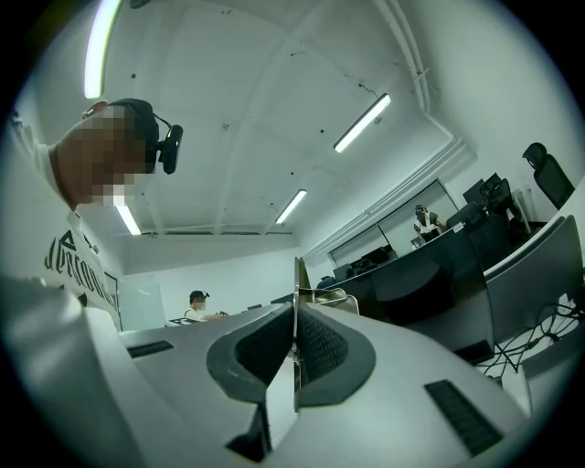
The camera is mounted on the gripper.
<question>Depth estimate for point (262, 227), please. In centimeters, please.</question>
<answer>452.6</answer>
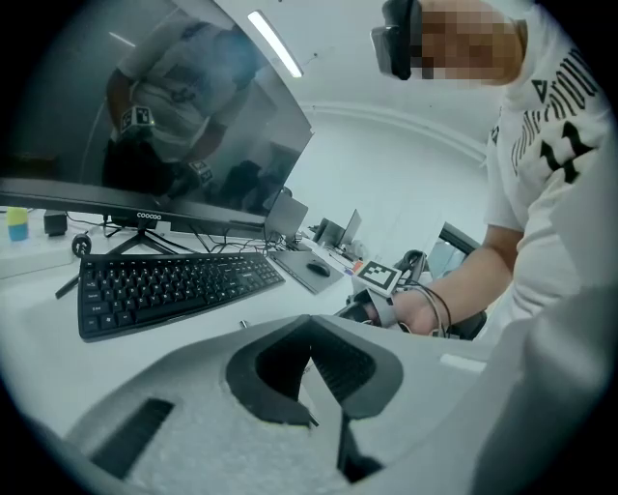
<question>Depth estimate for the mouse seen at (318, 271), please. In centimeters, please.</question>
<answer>60.8</answer>
